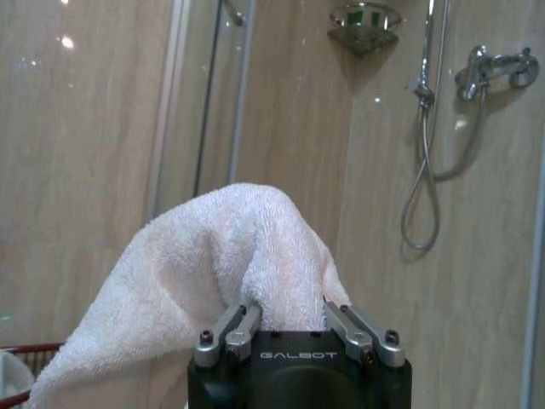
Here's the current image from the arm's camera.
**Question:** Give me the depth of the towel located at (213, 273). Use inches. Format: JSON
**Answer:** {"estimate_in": 7.2}

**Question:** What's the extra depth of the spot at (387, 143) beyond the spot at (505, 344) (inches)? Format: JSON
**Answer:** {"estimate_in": 15.9}

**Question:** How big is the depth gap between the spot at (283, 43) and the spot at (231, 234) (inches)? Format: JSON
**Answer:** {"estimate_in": 38.3}

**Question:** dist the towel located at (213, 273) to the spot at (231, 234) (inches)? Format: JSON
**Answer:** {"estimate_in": 0.9}

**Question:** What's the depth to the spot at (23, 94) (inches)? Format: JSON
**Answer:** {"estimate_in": 28.0}

